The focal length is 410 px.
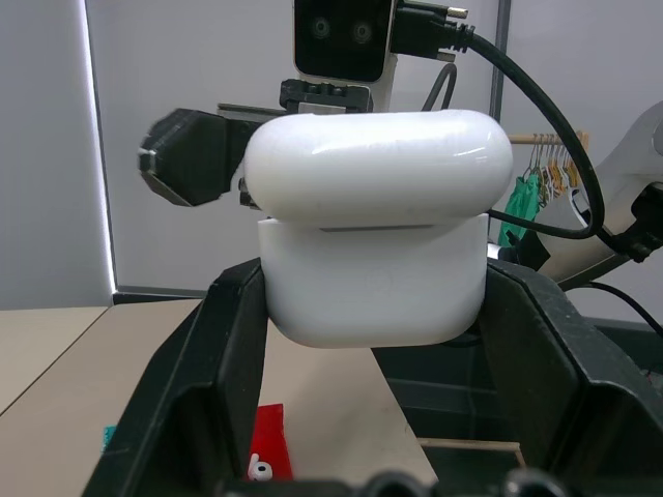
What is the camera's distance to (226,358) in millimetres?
64

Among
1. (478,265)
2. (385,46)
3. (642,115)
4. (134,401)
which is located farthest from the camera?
(642,115)

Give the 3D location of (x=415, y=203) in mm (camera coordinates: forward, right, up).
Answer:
(74, 15, 8)

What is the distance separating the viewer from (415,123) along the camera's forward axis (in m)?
0.073

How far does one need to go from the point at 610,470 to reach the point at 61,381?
1.712 feet

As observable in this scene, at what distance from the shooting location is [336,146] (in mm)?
71

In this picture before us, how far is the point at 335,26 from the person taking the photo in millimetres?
167

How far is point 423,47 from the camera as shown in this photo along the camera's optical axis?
172 mm

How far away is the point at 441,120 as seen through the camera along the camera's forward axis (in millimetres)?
73

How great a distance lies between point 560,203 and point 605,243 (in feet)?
0.152

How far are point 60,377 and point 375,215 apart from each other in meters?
0.507

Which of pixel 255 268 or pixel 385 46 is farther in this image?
pixel 385 46

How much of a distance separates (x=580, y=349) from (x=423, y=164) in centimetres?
3.9

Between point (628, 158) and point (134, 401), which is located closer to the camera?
point (134, 401)

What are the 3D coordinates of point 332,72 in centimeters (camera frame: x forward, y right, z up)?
(17.6, 0.0, 7.7)

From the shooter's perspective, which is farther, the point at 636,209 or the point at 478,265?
the point at 636,209

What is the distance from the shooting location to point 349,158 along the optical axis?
2.78 inches

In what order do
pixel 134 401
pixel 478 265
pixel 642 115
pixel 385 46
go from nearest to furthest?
pixel 134 401, pixel 478 265, pixel 385 46, pixel 642 115

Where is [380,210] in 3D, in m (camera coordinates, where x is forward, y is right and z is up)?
(0.075, 0.009, 0.007)

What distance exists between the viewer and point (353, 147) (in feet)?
0.233

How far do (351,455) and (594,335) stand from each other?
30.1 cm

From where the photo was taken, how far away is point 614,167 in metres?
0.281

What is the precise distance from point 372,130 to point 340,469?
11.90 inches
